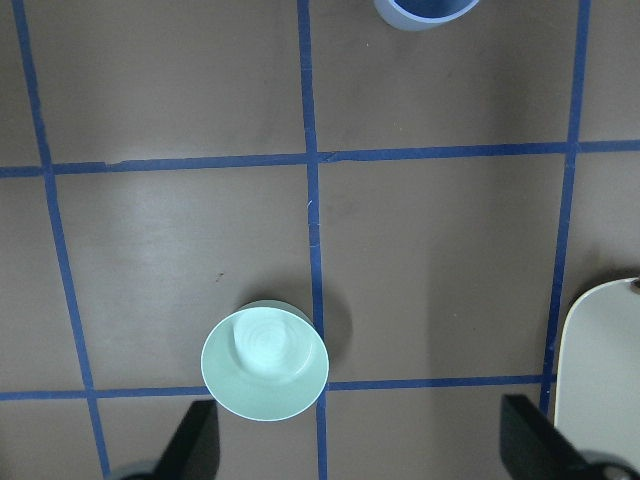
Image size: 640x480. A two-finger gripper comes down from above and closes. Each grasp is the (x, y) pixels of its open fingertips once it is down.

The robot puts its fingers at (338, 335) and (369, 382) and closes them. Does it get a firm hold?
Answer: No

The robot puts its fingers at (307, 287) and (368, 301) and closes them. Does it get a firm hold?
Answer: No

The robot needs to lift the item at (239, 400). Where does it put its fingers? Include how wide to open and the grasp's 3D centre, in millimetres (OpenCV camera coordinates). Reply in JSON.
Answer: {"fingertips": [[198, 336], [235, 344]], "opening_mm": 37, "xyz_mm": [-103, 99, 459]}

